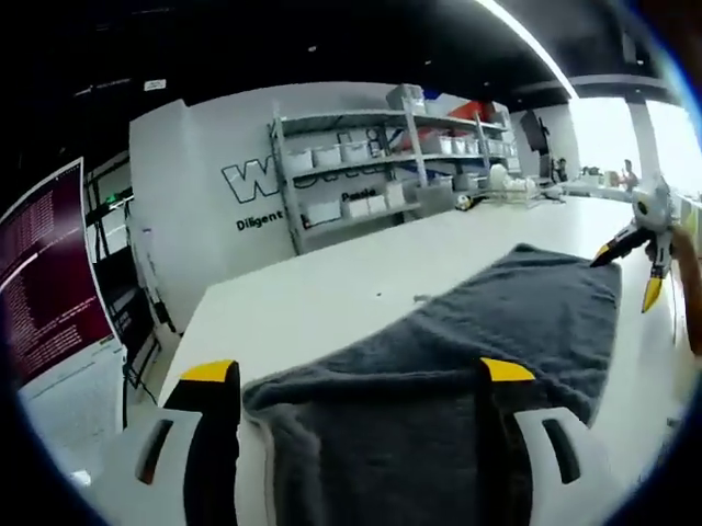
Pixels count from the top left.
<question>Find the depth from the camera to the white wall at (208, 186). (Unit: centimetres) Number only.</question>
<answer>205.7</answer>
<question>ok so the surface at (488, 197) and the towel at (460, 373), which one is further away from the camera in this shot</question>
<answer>surface at (488, 197)</answer>
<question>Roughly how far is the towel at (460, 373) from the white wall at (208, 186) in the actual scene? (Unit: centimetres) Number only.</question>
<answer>267.5</answer>
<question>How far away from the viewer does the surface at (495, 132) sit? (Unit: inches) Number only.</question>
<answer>142.4</answer>
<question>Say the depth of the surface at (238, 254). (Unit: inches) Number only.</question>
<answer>92.3</answer>
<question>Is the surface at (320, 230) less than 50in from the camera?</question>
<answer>no</answer>
